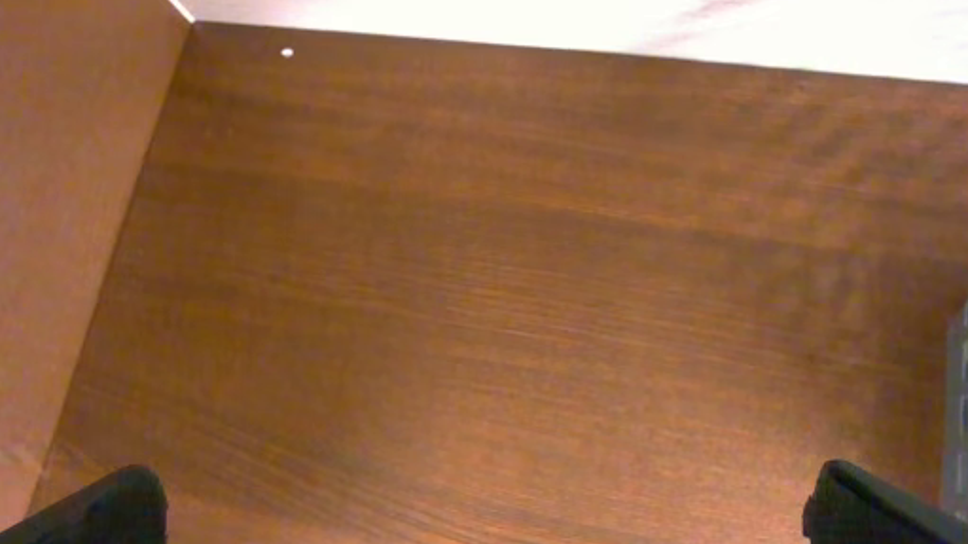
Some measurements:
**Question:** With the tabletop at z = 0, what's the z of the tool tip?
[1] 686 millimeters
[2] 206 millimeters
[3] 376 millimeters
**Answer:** 3

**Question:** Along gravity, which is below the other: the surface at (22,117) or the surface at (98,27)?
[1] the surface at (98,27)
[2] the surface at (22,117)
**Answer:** 1

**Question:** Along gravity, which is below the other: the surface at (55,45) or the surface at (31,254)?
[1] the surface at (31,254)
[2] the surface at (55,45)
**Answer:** 1

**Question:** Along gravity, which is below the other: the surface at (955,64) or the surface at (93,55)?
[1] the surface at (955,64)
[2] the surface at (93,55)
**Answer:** 1

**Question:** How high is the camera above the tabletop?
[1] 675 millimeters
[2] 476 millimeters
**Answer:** 2

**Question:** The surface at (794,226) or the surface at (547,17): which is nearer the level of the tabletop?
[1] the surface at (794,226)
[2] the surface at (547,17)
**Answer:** 1

